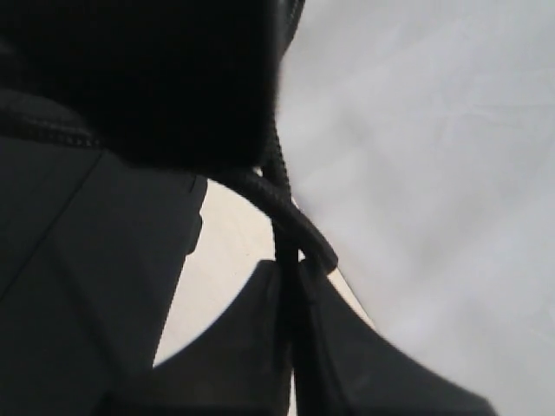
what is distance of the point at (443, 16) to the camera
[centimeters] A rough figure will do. 44 centimeters
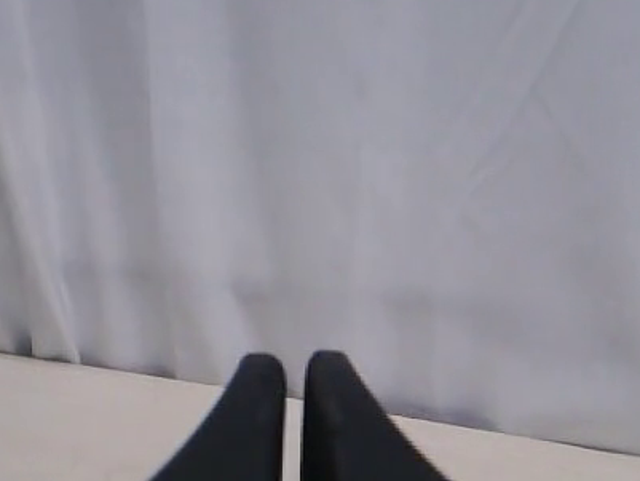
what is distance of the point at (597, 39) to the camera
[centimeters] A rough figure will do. 56 centimeters
